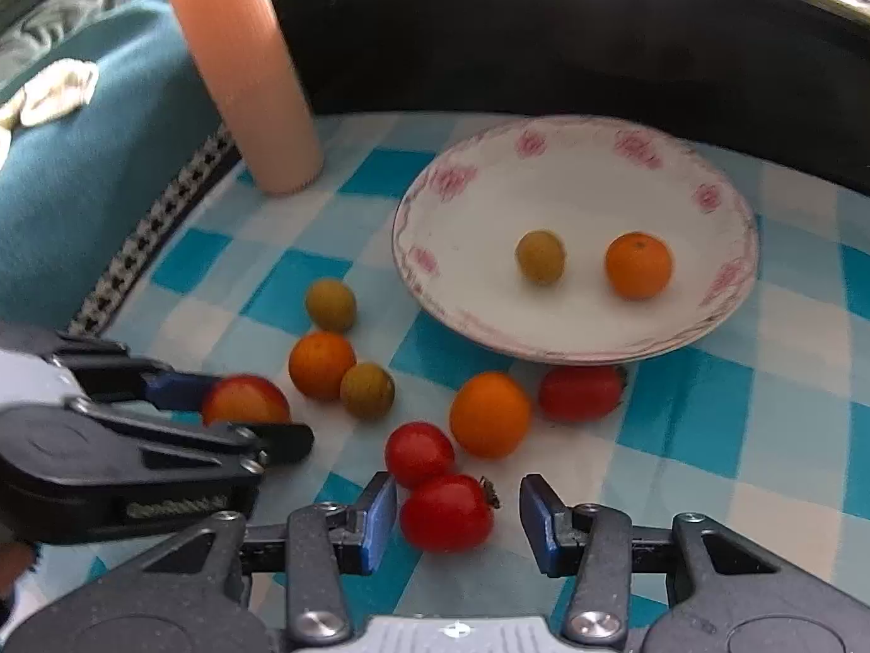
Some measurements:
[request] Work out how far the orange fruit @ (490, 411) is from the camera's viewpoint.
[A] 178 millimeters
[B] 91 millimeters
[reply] A
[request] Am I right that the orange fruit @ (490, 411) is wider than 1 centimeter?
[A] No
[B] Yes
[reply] B
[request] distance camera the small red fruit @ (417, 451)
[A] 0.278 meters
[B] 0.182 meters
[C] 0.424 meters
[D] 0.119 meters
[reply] B
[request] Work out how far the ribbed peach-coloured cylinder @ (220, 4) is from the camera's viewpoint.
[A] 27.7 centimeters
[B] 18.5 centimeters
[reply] B
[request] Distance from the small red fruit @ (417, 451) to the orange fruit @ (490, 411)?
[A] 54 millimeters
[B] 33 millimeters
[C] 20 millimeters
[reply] B
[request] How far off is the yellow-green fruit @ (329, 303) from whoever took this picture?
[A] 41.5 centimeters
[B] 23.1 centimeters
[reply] B
